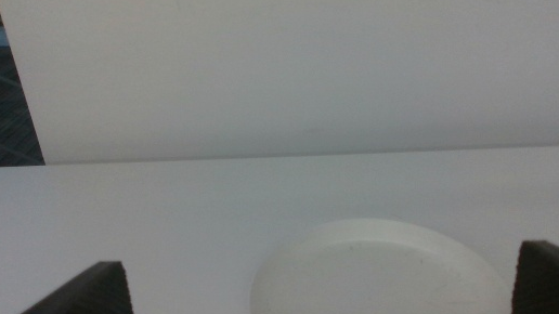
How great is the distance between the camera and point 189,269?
401 millimetres

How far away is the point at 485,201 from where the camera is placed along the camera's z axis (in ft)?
1.545

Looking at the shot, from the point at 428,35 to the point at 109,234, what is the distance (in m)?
0.407

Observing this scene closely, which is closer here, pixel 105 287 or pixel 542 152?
pixel 105 287

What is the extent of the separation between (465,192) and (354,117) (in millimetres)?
179

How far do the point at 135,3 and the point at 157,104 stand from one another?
0.116 m

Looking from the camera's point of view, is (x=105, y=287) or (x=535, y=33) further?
(x=535, y=33)

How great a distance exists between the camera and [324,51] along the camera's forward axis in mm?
574

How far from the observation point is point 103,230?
0.456m

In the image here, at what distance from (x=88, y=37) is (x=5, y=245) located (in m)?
0.242

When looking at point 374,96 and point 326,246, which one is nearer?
point 326,246

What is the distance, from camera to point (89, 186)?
1.731 ft

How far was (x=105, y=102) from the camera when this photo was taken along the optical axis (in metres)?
0.596

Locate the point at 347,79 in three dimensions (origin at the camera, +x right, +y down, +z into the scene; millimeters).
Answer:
(82, -94, 591)

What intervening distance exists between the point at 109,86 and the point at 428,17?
0.376 metres

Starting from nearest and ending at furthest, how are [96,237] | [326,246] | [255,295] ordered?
[255,295] → [326,246] → [96,237]

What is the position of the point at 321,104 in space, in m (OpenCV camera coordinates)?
(0.052, -0.065, 0.605)

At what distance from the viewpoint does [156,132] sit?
616 mm

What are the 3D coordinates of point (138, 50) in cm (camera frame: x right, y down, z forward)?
(-15.9, -12.0, 56.8)

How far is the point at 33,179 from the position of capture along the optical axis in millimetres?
547

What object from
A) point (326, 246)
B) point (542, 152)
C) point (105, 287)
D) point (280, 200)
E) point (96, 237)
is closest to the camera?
point (105, 287)

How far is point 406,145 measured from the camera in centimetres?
63.7

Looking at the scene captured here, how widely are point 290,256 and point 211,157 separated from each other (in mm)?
262
